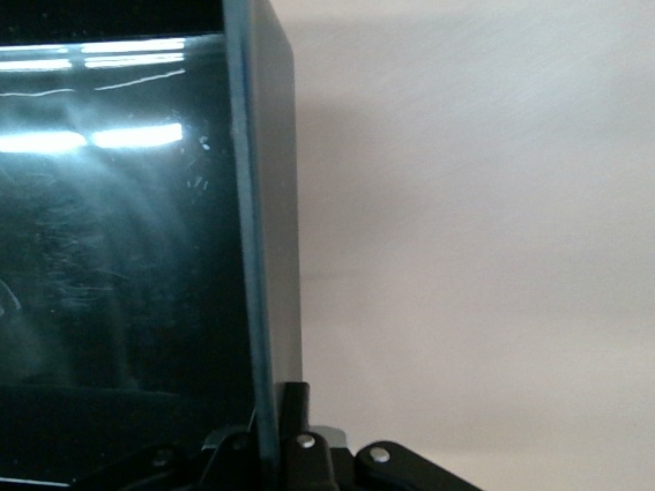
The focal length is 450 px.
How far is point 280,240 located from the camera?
0.381 feet

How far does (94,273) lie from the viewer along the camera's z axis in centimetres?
19.6

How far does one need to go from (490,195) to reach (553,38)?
82 mm

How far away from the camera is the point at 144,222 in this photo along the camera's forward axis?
0.188 metres

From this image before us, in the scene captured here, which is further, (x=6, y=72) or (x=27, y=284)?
(x=27, y=284)

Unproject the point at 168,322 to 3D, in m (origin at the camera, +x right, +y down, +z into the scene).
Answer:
(-0.072, 0.035, 0.200)

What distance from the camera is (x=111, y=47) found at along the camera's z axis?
6.73 inches

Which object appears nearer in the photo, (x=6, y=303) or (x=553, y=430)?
(x=6, y=303)

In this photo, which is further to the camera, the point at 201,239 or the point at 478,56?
the point at 478,56

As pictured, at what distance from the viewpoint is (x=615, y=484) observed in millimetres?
299

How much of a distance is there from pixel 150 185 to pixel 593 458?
0.315 m

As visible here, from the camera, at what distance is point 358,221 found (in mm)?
254

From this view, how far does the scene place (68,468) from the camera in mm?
218

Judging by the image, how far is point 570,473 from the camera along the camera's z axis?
29.8cm

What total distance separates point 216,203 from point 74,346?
0.100m

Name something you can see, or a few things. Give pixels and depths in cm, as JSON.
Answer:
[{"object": "wall", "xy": [473, 218], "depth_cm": 25.1}]

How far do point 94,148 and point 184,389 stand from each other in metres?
0.115

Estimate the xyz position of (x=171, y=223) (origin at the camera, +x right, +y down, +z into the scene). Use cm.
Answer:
(-6.6, -0.9, 18.8)
